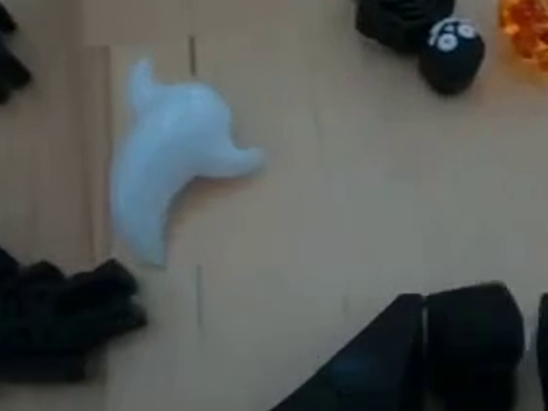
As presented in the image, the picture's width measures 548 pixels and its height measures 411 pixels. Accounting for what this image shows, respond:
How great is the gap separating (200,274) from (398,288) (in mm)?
37

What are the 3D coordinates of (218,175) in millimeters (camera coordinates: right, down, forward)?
(-10, -6, 127)

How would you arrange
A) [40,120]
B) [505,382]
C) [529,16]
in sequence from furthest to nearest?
1. [40,120]
2. [529,16]
3. [505,382]

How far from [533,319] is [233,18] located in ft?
0.296

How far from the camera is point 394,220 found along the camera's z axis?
125 millimetres

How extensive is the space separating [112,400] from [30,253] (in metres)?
0.033

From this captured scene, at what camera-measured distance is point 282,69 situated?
0.459ft

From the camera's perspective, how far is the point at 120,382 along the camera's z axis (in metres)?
0.117

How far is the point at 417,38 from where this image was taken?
0.128 m

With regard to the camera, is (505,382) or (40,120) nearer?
(505,382)

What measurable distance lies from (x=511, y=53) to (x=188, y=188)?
0.245 feet

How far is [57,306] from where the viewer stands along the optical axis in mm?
113

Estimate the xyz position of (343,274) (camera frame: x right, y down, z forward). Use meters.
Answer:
(0.014, 0.013, 0.122)

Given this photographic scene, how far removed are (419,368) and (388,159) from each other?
0.180ft

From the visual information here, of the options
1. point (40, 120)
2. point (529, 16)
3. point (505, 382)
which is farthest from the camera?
point (40, 120)

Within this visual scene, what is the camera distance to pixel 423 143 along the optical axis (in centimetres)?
13.1

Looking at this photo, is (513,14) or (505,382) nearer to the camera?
(505,382)

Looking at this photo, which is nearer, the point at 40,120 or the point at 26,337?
the point at 26,337

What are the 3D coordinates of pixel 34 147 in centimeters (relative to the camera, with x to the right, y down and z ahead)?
(-4.6, -1.1, 14.0)

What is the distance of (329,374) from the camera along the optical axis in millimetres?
75

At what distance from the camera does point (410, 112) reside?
5.26 inches

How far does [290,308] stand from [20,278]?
4.5 cm

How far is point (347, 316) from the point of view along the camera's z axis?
11.8 centimetres
